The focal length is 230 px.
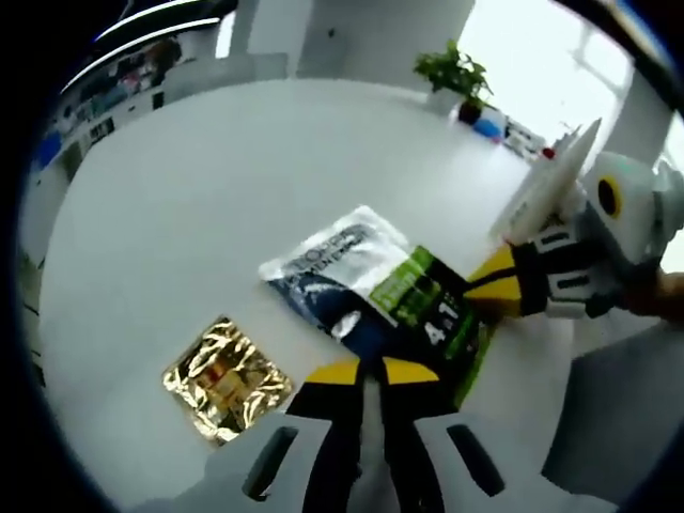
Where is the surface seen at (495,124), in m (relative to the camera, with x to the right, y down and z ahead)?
(0.554, -0.581, 0.702)

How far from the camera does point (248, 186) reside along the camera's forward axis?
7.80 inches

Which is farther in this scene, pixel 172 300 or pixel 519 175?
pixel 519 175

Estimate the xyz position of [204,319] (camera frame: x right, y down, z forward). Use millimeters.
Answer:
(-99, 35, 113)

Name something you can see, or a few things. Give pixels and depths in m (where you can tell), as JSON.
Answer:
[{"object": "plant", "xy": [453, 75]}, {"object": "pouch", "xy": [373, 293], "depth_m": 0.150}, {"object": "gold sachet", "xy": [226, 378], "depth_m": 0.097}, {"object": "table", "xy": [214, 202], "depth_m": 0.175}]

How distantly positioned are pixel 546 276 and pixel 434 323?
0.290 feet

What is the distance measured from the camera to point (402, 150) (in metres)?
0.339

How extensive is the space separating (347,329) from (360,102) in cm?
66.5

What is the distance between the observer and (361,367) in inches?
4.00

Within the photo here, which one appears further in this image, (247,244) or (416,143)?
(416,143)

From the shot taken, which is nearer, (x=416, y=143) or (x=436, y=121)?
(x=416, y=143)

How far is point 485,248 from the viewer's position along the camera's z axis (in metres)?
0.221

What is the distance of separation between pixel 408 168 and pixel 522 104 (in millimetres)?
2108

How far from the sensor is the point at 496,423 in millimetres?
108

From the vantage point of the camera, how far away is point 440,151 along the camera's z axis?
394 millimetres

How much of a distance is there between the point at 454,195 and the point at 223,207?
0.276 metres

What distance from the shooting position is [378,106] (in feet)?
1.842

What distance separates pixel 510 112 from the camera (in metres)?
1.399
